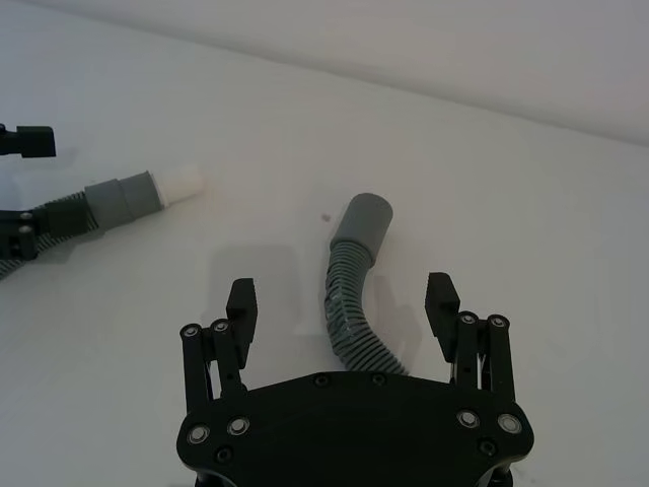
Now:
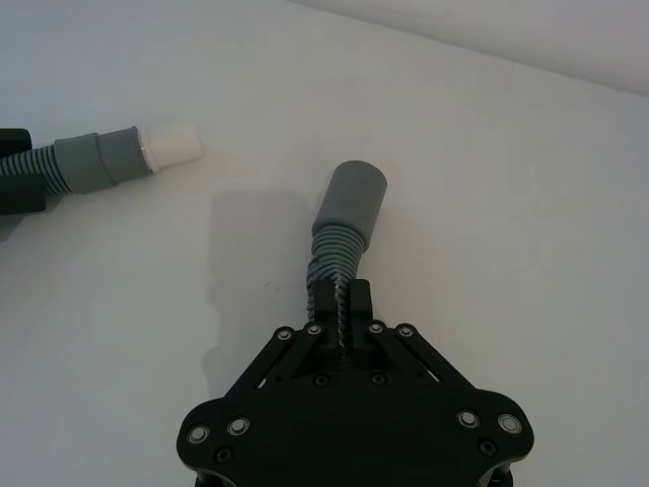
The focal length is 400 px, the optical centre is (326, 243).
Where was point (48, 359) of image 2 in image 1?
[80, 339]
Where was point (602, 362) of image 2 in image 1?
[519, 333]
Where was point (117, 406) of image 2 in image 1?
[135, 373]
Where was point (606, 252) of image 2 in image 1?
[525, 251]
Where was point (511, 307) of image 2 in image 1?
hidden
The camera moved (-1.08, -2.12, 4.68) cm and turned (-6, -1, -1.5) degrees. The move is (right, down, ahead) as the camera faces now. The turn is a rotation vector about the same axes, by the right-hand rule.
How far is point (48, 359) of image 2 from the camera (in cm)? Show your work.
Match in image 1: (80, 339)
Lens distortion: small
Corrected for the turn = (80, 339) rotated by (6, 1, 1.5) degrees = (92, 289)
Disparity in y = 289 - 359 = -70 px
Pixels from centre = 289 - 243 = 46 px
Depth = (focal length × move down - pixels from centre × move ahead) / disparity = (400 × (-2.12) - 46 × 4.68) / (-70) = (-848 - 215.28) / (-70) = -1063.28 / (-70) = 15.2 cm
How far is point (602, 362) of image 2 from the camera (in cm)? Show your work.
Match in image 1: (519, 333)
Lens distortion: small
Corrected for the turn = (519, 333) rotated by (6, 1, 1.5) degrees = (522, 295)
Disparity in x = 522 - 602 = -80 px
Pixels from centre = 522 - 326 = 196 px
Depth = (focal length × move right - pixels from centre × move ahead) / disparity = (400 × (-1.08) - 196 × 4.68) / (-80) = (-432 - 917.28) / (-80) = -1349.28 / (-80) = 16.9 cm
